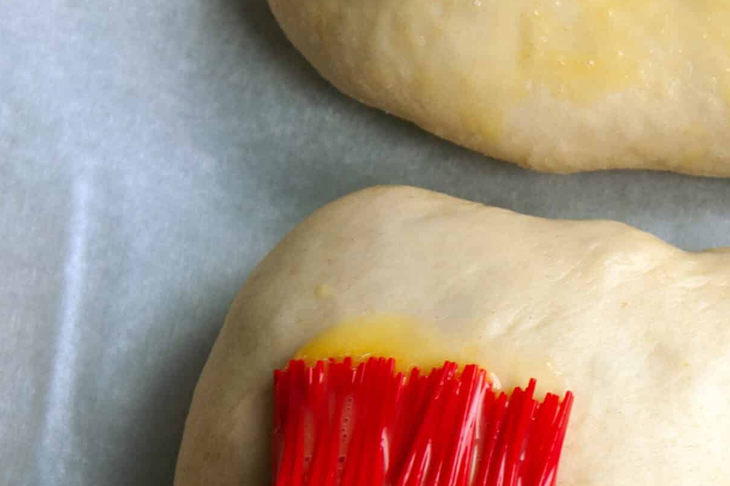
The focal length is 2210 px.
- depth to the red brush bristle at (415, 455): 32.5 centimetres.
